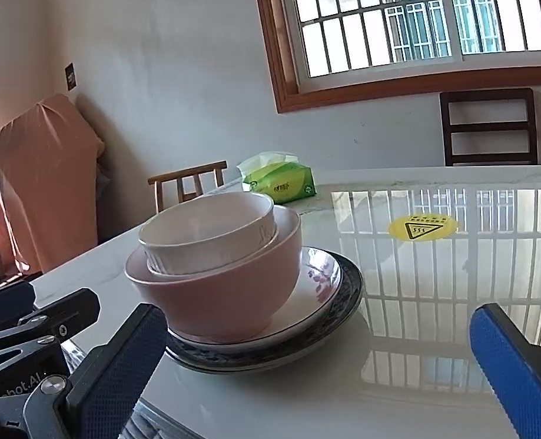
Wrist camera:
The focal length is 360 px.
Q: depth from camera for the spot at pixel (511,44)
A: 106.1 centimeters.
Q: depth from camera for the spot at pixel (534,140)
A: 95.5 centimeters.
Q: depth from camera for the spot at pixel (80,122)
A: 226.4 centimeters.
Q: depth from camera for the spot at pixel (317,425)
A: 21.0 centimeters.
